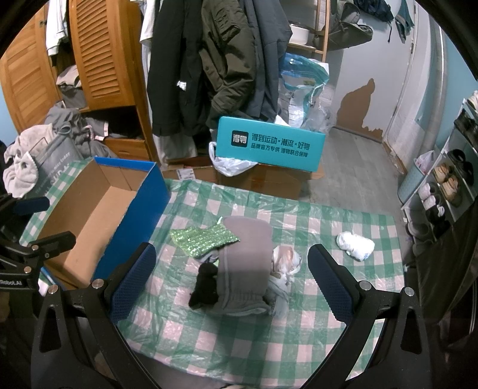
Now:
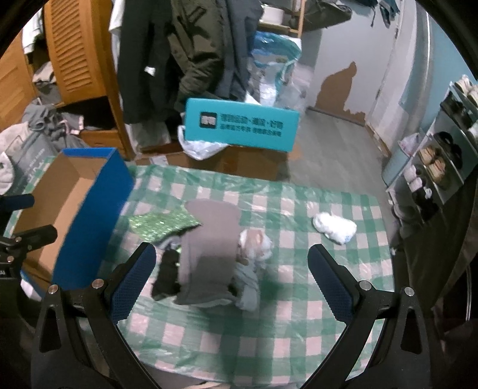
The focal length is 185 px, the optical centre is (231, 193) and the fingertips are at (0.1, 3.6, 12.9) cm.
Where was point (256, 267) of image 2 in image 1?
[287, 280]
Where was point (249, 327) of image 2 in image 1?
[276, 334]
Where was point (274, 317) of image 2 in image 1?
[299, 325]
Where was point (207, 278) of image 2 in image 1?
[244, 289]
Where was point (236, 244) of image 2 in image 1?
[270, 259]
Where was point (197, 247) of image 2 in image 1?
[235, 260]
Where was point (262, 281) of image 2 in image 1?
[290, 292]
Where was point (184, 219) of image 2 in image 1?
[224, 235]
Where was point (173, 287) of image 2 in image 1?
[211, 297]
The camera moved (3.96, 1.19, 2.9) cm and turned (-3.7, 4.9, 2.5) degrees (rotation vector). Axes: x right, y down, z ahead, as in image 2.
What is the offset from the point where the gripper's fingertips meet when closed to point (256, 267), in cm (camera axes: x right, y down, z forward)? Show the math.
In image 1: (287, 280)
Lens distortion: too large to triangulate
Depth ≈ 31.0 cm
Right of the camera ≈ 4.5 cm
Down from the camera ≈ 13.3 cm
Offset = (right, down, depth) − fingertips = (4.5, 13.3, 31.0) − (0.1, 3.6, 12.9) = (4.4, 9.7, 18.1) cm
Between the fingers? no
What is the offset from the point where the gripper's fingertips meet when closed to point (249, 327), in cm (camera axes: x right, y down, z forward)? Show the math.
In image 1: (276, 334)
Lens distortion: too large to triangulate
Depth ≈ 23.8 cm
Right of the camera ≈ 2.8 cm
Down from the camera ≈ 21.4 cm
Offset = (right, down, depth) − fingertips = (2.8, 21.4, 23.8) − (0.1, 3.6, 12.9) = (2.7, 17.8, 10.9) cm
Between the fingers? no
